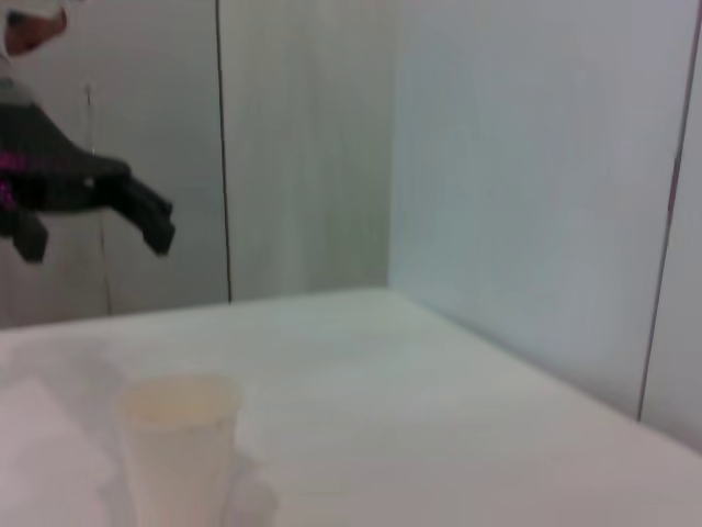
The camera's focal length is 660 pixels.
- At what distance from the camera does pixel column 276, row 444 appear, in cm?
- Looks like 52 cm.
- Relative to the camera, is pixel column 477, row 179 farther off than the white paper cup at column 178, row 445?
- Yes
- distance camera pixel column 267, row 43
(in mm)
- Around 1580 mm.
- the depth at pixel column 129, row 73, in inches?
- The camera is 69 in from pixel column 129, row 73.
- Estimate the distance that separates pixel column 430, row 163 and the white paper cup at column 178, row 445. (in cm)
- Close to 54 cm.
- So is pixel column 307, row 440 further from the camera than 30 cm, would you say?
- Yes
